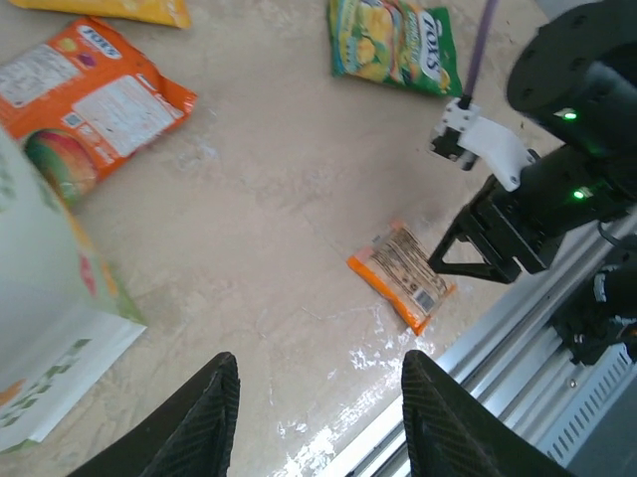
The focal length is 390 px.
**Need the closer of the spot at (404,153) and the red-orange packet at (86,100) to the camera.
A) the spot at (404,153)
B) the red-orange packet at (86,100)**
B) the red-orange packet at (86,100)

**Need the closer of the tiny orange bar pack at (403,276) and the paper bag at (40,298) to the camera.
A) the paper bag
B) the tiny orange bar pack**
A) the paper bag

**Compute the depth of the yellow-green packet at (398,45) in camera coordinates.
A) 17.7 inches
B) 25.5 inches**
A) 17.7 inches

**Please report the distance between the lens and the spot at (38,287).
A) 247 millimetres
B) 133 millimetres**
B) 133 millimetres

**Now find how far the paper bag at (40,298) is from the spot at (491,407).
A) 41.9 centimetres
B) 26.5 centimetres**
A) 41.9 centimetres

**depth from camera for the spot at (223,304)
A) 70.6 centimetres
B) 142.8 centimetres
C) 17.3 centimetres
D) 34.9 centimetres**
D) 34.9 centimetres

